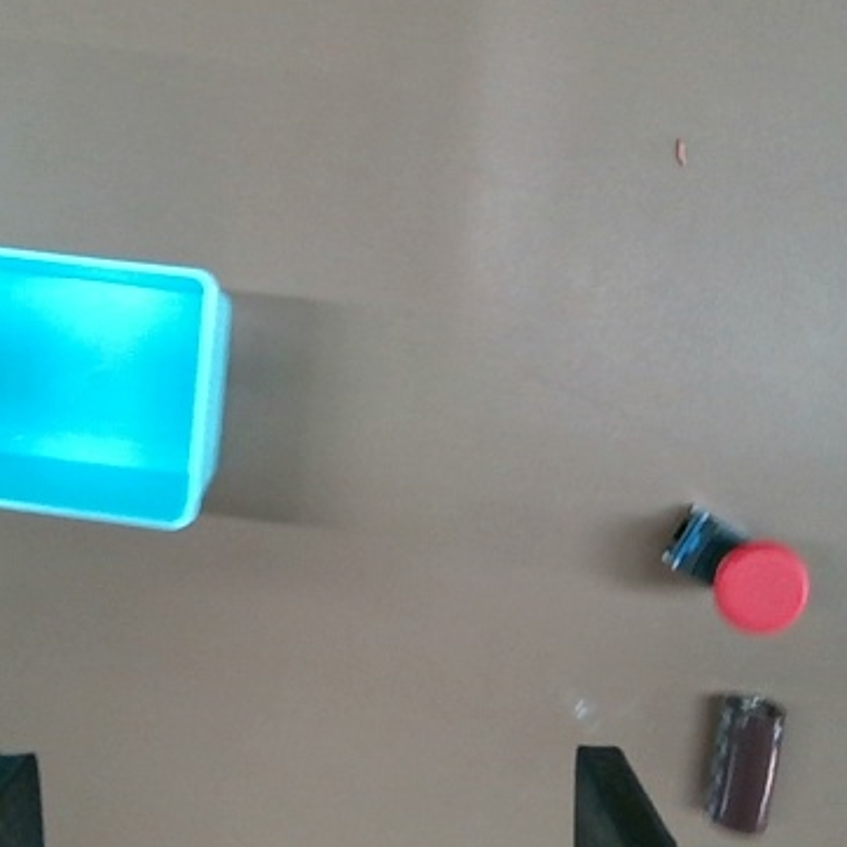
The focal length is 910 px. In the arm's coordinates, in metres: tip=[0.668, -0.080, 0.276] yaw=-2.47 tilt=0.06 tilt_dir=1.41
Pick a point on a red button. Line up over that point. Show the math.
Red button: pixel (761, 576)
Going straight down, the gripper lands at: (375, 480)
Error right in the image ≈ 0.159 m
Error up in the image ≈ -0.027 m
Image right, in the arm's axes = (cos(yaw), sin(yaw)) = (cos(-2.47), sin(-2.47)) = (-0.783, -0.622)
Image up, in the arm's axes = (-sin(yaw), cos(yaw)) = (0.622, -0.783)
Move = error right · image right + error up · image up = 0.159 · (-0.783, -0.622) + (-0.027) · (0.622, -0.783) = (-0.141, -0.078) m
Goal = tip + move = (0.668, -0.080) + (-0.141, -0.078) = (0.527, -0.158) m
Distance to move = √((-0.141)² + (-0.078)²) = 0.161 m
Lined up already (within 0.02 m)? 0.161 ≥ 0.02, so no
